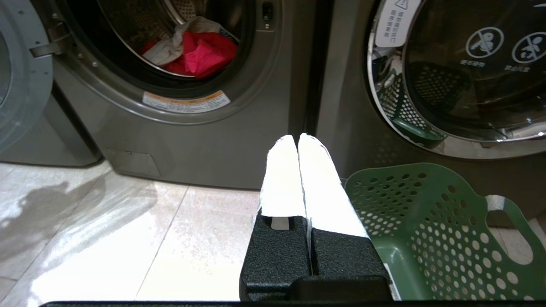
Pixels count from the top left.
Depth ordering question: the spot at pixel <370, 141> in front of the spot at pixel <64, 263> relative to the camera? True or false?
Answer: True
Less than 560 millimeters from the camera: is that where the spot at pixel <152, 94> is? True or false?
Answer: False
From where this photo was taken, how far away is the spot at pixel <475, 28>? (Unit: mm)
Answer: Around 459 millimeters
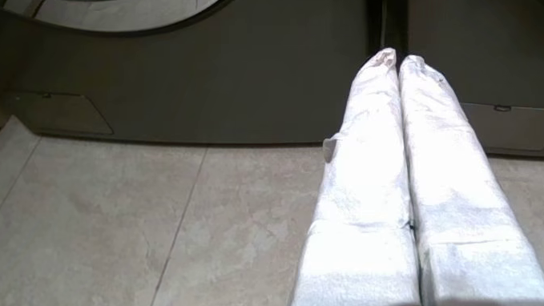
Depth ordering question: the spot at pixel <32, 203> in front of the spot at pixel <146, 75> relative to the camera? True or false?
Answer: False
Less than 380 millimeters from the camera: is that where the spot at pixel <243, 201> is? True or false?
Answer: False
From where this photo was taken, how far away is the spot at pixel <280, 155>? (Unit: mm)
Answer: Around 959 millimeters
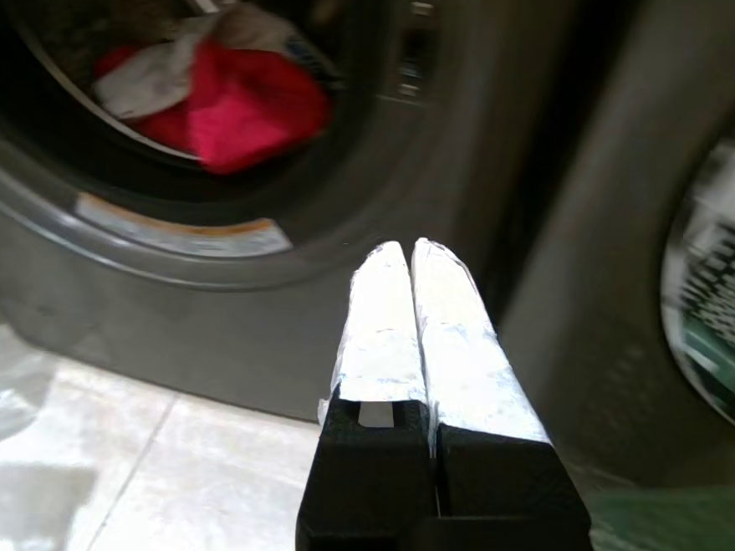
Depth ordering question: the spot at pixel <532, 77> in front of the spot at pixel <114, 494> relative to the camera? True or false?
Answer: True
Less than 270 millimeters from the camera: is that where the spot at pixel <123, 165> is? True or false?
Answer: False
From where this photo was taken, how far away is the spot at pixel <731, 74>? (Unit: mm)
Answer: Around 293 millimeters
